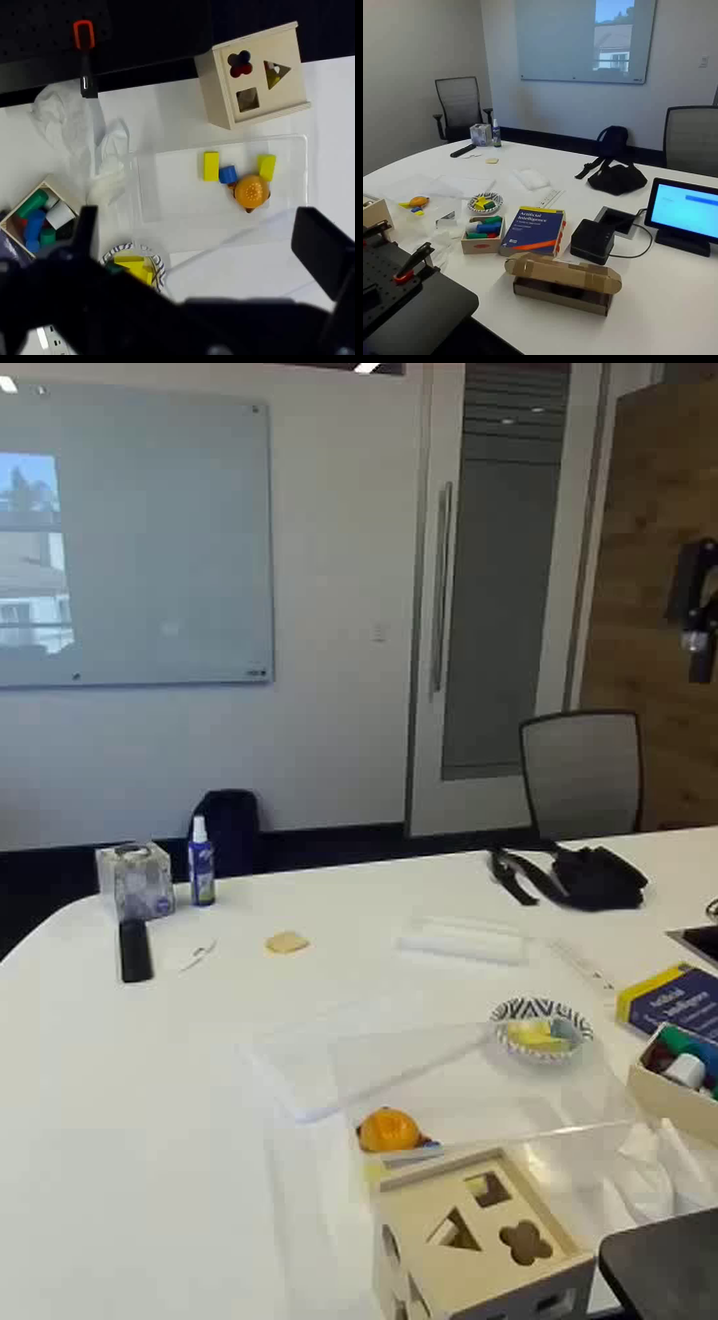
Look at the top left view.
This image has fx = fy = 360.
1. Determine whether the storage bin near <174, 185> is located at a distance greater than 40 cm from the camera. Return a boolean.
true
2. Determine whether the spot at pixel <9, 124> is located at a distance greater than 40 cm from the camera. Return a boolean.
true
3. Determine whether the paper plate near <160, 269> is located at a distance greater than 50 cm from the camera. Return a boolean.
true
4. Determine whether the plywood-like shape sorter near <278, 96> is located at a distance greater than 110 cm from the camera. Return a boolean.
false
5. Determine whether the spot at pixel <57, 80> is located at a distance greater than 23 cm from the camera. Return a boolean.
true
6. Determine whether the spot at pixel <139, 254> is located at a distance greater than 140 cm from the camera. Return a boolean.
false
